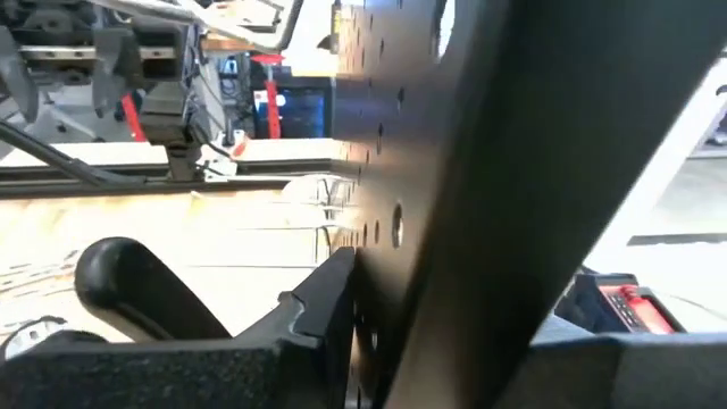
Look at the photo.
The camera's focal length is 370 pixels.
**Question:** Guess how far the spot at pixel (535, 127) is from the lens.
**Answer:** 4.5 centimetres.

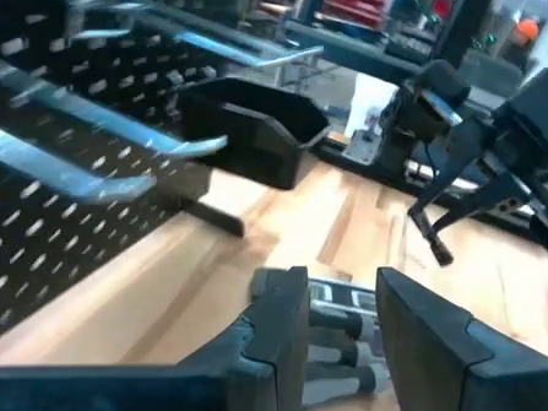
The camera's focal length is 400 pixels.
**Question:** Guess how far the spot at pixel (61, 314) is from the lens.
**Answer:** 29.7 centimetres.

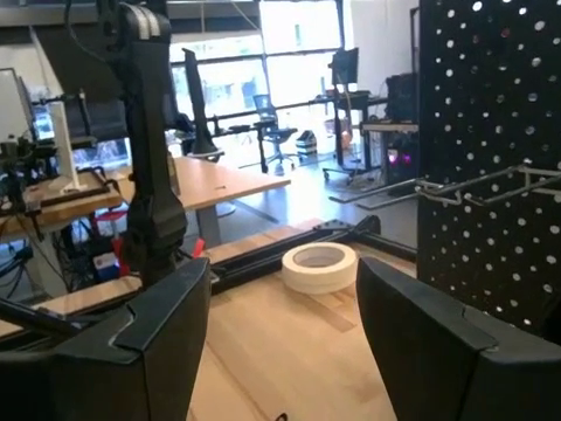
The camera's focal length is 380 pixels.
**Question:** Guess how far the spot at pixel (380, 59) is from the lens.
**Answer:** 384.8 centimetres.

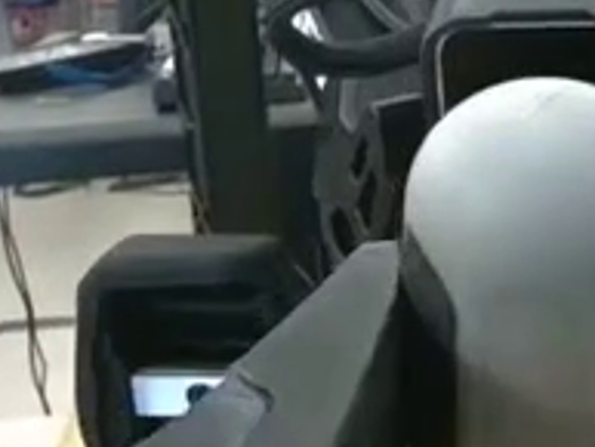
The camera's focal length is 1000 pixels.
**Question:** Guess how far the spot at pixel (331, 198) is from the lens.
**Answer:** 34.3 centimetres.

